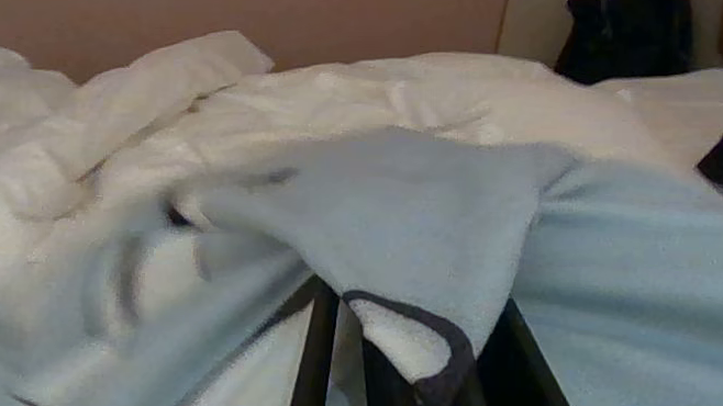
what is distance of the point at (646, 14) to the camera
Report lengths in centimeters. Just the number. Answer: 187.3
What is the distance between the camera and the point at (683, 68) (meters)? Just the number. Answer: 1.916
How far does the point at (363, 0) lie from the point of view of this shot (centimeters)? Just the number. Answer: 217.6
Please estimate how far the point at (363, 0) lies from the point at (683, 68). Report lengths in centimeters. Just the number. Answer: 91.9
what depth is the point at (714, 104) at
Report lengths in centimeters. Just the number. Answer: 158.9
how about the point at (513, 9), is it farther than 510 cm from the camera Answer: No.
